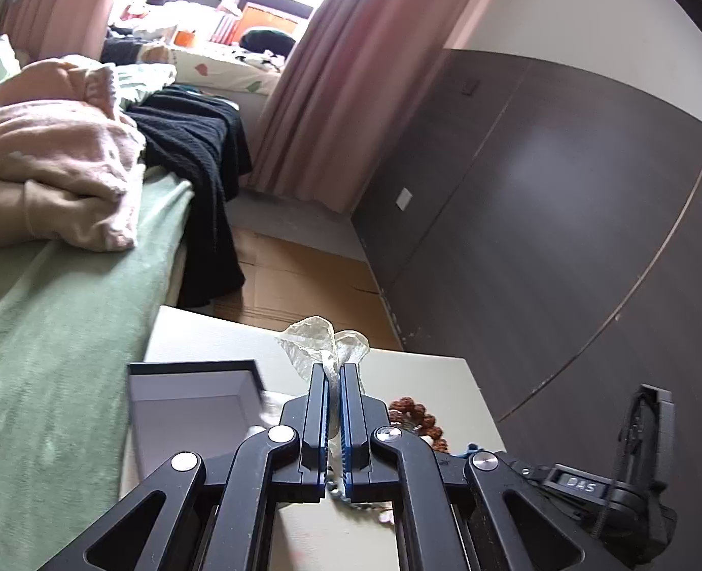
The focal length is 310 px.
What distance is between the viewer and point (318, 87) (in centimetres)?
118.7

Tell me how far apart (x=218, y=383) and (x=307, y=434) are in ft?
0.573

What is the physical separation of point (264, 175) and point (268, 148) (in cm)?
13.9

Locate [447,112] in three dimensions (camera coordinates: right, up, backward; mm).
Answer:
(422, 738, -1150)

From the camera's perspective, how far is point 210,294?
0.825 meters

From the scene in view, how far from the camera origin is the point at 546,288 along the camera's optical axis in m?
0.665

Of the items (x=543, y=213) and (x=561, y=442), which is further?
(x=543, y=213)

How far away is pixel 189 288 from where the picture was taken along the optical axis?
0.732 meters

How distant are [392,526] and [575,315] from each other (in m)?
0.615

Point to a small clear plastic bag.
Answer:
(323, 344)

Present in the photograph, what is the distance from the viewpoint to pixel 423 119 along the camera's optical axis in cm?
130.1

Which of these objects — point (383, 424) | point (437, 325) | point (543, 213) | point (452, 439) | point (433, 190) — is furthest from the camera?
point (433, 190)

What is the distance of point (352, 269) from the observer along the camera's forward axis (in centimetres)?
138.0

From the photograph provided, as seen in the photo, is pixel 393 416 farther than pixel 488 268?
No

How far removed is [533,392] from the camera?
62.4 centimetres

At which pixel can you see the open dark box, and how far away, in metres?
[187,396], 0.218 metres

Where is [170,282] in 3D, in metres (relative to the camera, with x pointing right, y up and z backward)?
(-0.346, 0.006, -0.530)

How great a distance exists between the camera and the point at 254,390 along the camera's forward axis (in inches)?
8.56

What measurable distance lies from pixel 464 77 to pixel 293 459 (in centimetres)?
147.3
